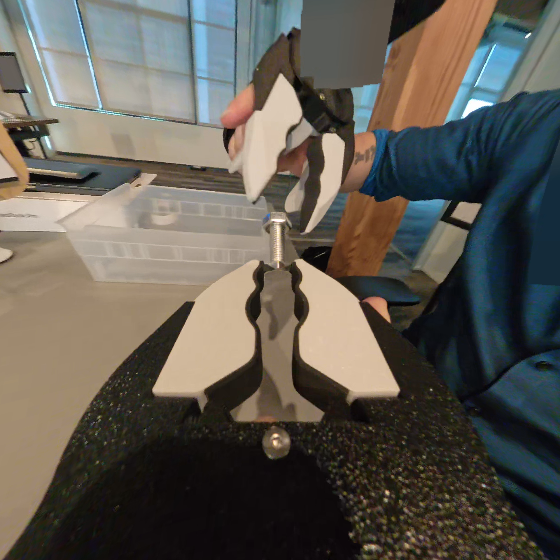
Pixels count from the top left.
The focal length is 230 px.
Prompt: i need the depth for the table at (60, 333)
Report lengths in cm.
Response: 28.5

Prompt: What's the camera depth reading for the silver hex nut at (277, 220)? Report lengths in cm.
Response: 14.6

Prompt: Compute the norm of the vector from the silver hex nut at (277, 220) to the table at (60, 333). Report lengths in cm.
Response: 31.5

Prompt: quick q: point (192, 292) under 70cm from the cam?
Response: Yes

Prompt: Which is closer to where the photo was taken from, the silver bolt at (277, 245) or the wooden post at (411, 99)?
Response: silver bolt

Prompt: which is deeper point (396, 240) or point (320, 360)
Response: point (396, 240)

